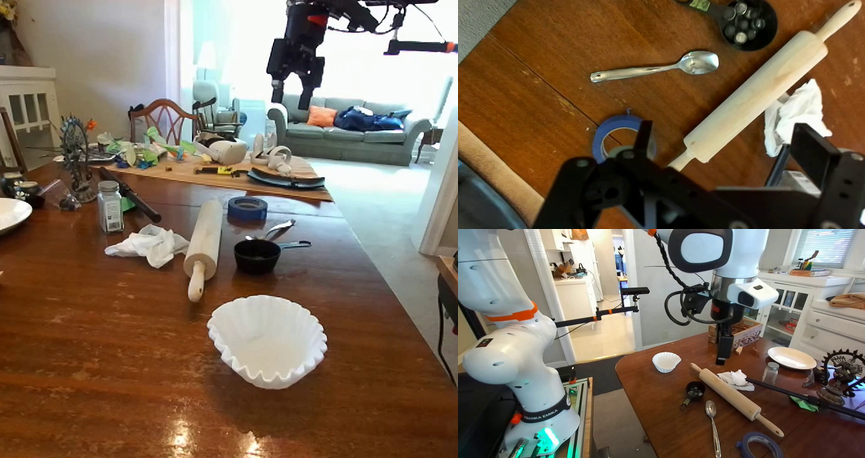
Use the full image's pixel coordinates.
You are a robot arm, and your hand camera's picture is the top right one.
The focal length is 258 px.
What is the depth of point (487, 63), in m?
0.394
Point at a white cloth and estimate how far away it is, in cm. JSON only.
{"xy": [801, 113], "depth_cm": 47.0}
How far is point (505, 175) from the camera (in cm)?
45.0
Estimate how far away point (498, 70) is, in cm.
39.9
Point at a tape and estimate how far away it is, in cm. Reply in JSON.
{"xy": [597, 143], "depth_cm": 43.4}
